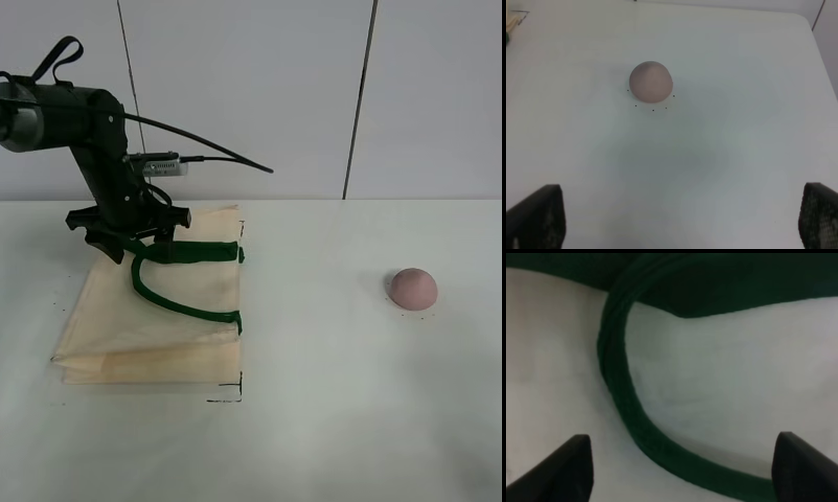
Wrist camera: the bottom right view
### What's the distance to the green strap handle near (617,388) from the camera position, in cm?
about 17.7 cm

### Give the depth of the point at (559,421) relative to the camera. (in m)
about 0.184 m

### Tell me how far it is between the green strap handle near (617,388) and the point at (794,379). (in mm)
about 101 mm

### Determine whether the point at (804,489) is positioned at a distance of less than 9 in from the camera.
yes

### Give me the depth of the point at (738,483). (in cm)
about 19.2 cm

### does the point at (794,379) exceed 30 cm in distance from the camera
no

